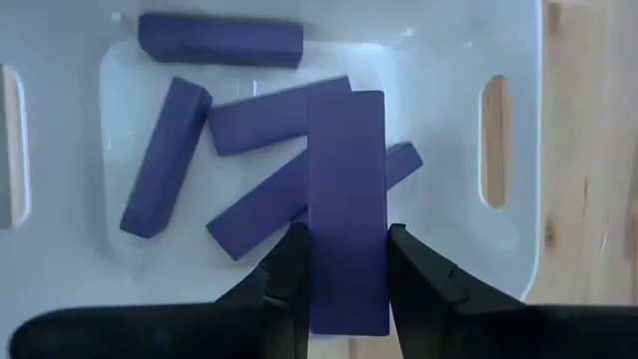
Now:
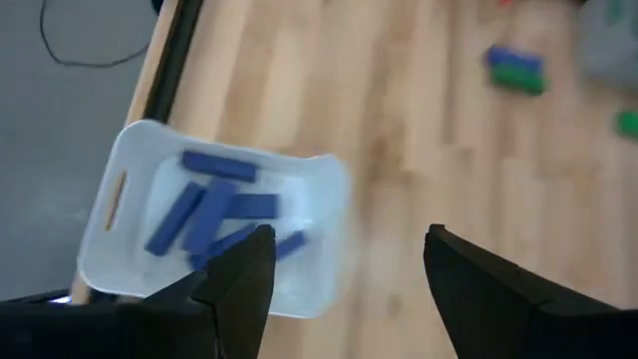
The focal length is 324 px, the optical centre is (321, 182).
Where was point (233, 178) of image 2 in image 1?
[259, 64]
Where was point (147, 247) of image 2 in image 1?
[125, 224]
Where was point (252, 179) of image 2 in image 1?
[296, 61]
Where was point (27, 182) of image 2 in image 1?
out of view
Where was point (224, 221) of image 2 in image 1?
[259, 149]
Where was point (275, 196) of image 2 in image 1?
[344, 87]
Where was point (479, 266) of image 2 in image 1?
on the gripper
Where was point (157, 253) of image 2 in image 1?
[145, 233]
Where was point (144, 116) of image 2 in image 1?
out of view
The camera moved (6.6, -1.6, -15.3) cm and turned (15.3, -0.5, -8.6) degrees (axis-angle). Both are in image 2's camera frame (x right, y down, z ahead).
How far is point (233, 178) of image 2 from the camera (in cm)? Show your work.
In image 1: (259, 64)
Lens distortion: small
With the camera's turn undone = (259, 64) rotated by (-15.3, 0.5, 8.6) degrees = (277, 148)
Shift in x = 277 − 233 = 44 px
Pixels from centre = 277 − 321 = -44 px
Depth = (focal length × move right − pixels from centre × move ahead) / shift = (324 × 6.6 − (-44) × (-15.3)) / 44 = (2138.4 − 673.2) / 44 = 1465.2 / 44 = 33.3 cm
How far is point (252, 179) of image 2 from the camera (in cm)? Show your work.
In image 1: (296, 61)
Lens distortion: small
With the camera's turn undone = (296, 61) rotated by (-15.3, 0.5, 8.6) degrees = (311, 150)
Shift in x = 311 − 252 = 59 px
Pixels from centre = 311 − 321 = -10 px
Depth = (focal length × move right − pixels from centre × move ahead) / shift = (324 × 6.6 − (-10) × (-15.3)) / 59 = (2138.4 − 153) / 59 = 1985.4 / 59 = 33.7 cm
